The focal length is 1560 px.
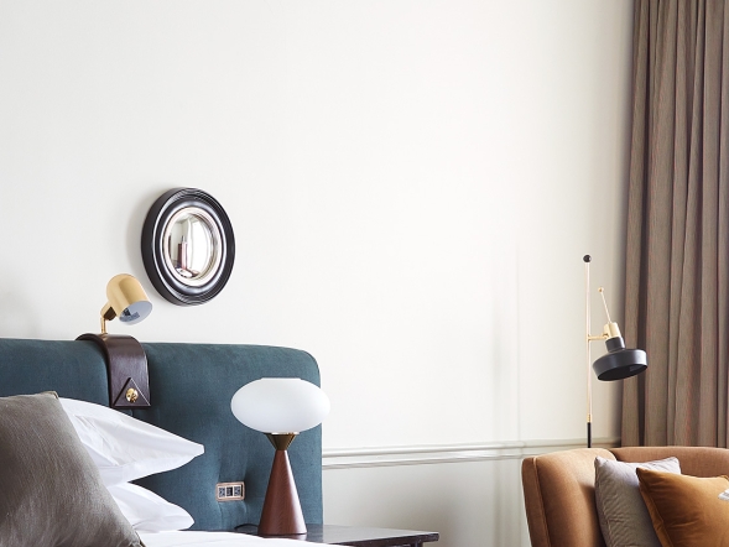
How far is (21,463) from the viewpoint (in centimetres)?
313

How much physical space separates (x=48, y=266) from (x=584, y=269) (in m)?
2.57

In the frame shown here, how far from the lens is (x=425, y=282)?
17.4ft

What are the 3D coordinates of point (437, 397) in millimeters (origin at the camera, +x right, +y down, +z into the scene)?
(248, 428, 5334)

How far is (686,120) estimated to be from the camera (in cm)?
608

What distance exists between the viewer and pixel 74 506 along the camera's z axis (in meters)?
3.18

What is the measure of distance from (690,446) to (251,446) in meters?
2.24

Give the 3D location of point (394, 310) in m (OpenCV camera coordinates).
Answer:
(0.10, 0.12, 5.17)

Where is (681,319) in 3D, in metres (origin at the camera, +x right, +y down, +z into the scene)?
(1.21, 0.18, 5.99)

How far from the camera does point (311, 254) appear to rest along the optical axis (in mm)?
4875

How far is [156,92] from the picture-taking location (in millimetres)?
4419

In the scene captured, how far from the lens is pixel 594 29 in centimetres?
613

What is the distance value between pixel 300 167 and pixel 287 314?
463 millimetres

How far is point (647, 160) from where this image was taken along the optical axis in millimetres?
6203

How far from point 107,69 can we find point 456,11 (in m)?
1.59

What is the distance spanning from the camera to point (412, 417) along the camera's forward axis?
5.22 m
